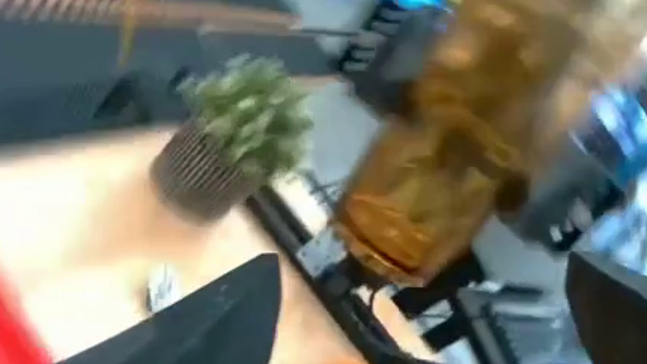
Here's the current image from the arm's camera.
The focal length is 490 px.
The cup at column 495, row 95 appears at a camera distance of 7.5 inches.
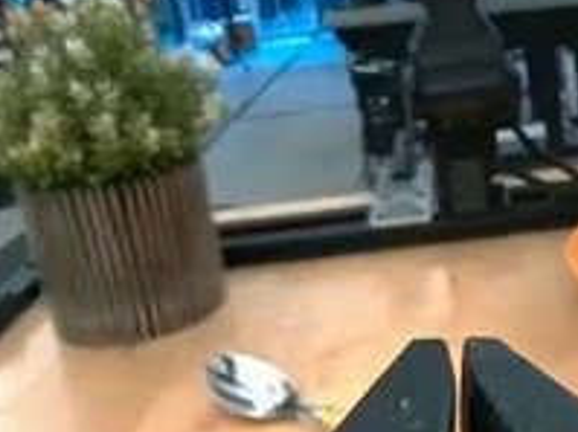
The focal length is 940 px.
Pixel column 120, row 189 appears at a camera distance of 25.2 inches.
